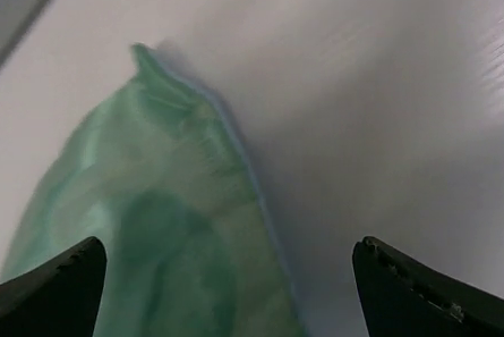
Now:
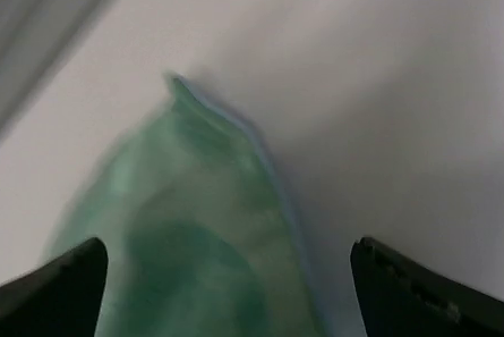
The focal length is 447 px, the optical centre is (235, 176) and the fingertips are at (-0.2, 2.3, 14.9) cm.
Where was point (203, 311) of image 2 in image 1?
[175, 284]
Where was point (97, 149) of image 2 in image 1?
[66, 123]
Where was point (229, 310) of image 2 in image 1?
[202, 288]
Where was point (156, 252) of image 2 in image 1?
[128, 226]
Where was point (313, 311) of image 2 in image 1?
[283, 283]
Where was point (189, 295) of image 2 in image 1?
[162, 266]
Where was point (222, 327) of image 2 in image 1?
[195, 302]
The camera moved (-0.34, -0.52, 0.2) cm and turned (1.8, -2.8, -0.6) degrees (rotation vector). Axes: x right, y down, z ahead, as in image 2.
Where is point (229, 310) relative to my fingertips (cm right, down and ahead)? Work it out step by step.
Match in image 1: (202, 288)
Lens distortion: small
Corrected for the turn = (202, 288) rotated by (-1.8, 2.8, 0.6) degrees = (222, 303)
Parallax in x = 222 - 229 = -7 px, too small to triangulate
Depth by eye ≈ 18.2 cm
Right of the camera = (x - centre x) × depth / focal length = (229 - 235) × 18.2 / 447 = -0.2 cm
Down from the camera = (y - centre y) × depth / focal length = (310 - 176) × 18.2 / 447 = 5.5 cm
Offset = (right, down, depth) - fingertips = (-0.2, 5.5, 18.2) - (-0.2, 2.3, 14.9) = (0.0, 3.2, 3.3) cm
Between the fingers? no
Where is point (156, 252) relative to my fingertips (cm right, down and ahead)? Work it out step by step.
Match in image 1: (128, 226)
Lens distortion: small
Corrected for the turn = (128, 226) rotated by (-1.8, 2.8, 0.6) degrees = (150, 239)
Parallax in y = 239 - 252 = -13 px
Pixels from centre = 239 - 176 = 63 px
Depth = (focal length × move down - pixels from centre × move ahead) / parallax = (447 × (-0.52) - 63 × 0.2) / (-13) = (-232.44 - 12.6) / (-13) = -245.04 / (-13) = 18.8 cm
Right of the camera = (x - centre x) × depth / focal length = (156 - 235) × 18.8 / 447 = -3.3 cm
Down from the camera = (y - centre y) × depth / focal length = (252 - 176) × 18.8 / 447 = 3.2 cm
Offset = (right, down, depth) - fingertips = (-3.3, 3.2, 18.8) - (-0.2, 2.3, 14.9) = (-3.1, 0.9, 3.9) cm
Between the fingers? no
